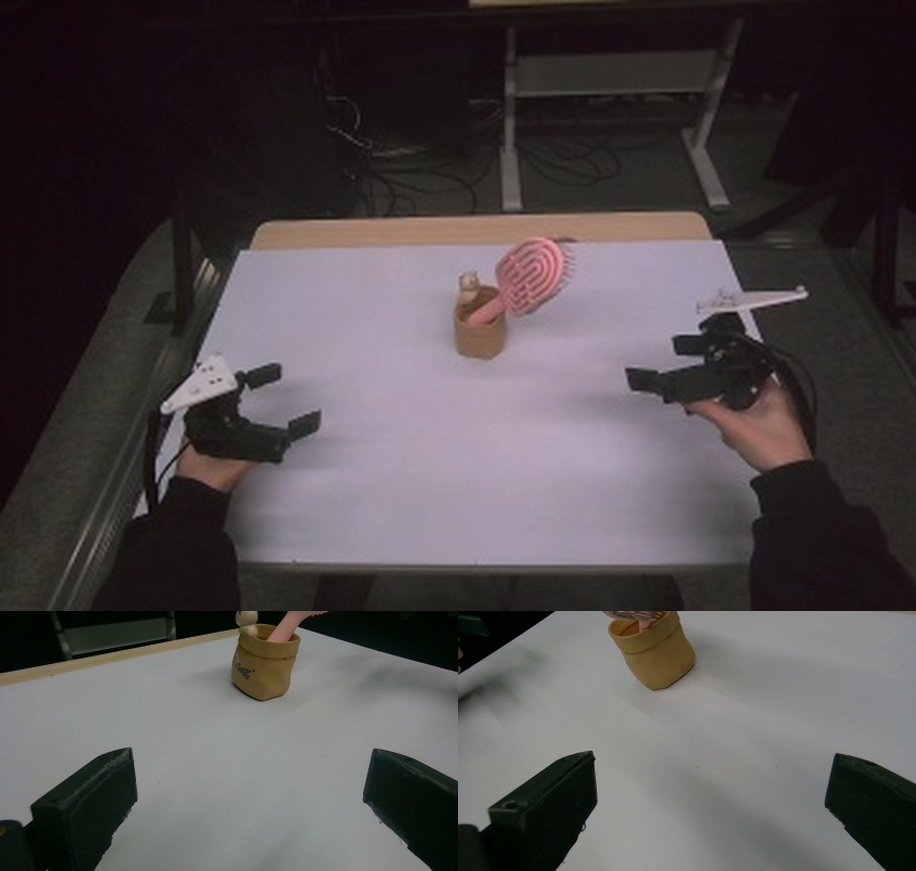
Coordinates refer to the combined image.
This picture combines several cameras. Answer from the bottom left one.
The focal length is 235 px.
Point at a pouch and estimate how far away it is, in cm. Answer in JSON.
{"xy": [264, 662], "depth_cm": 28.0}
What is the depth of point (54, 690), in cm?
28.9
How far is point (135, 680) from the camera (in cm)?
32.8
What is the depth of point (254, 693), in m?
0.31
